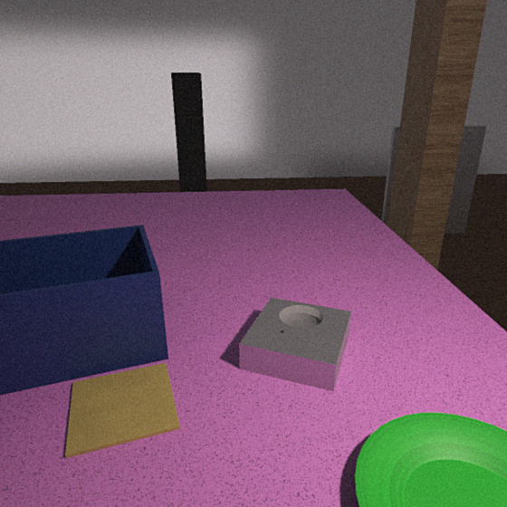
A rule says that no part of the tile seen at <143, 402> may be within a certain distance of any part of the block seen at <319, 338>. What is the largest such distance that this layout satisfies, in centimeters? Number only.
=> 7.5
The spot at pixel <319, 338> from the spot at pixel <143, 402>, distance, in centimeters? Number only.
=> 19.0
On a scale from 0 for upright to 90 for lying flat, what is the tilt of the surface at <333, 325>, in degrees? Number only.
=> 90
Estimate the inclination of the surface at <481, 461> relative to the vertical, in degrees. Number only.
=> 65
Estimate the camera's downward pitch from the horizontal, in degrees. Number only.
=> 23
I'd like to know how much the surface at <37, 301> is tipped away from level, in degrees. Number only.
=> 90
